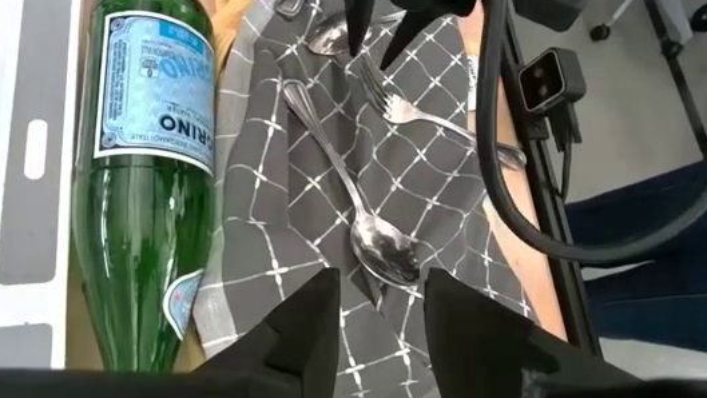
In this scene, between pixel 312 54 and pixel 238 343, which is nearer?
pixel 238 343

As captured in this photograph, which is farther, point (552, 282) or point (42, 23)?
point (552, 282)

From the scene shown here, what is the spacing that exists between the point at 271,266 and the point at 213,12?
0.23m

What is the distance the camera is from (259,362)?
2.34 inches

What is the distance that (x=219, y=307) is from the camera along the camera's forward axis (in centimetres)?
24.4

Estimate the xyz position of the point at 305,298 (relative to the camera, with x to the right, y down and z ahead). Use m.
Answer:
(-0.009, 0.019, 0.083)

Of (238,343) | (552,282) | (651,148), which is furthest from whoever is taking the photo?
(651,148)

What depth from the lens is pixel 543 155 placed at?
1.356ft

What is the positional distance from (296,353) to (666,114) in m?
2.33

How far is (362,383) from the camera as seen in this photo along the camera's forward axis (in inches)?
9.98

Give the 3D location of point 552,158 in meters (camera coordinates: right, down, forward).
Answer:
(0.186, -0.038, 0.416)

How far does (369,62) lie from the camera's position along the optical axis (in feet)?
1.18

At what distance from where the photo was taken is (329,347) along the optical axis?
0.271 ft

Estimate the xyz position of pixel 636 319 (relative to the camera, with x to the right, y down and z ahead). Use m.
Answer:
(0.507, 0.218, 0.791)

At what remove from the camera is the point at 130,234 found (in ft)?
0.72

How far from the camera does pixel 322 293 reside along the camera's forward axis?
0.284ft

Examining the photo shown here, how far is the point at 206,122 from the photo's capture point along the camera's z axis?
0.852ft

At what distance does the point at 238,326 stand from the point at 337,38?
0.796 feet

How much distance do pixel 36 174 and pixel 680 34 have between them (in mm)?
2607

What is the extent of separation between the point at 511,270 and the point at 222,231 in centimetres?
22.6

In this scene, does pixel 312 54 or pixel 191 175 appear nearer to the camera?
pixel 191 175

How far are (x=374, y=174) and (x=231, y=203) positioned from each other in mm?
112

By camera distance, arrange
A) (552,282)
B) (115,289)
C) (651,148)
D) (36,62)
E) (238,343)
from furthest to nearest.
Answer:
(651,148) → (552,282) → (36,62) → (115,289) → (238,343)
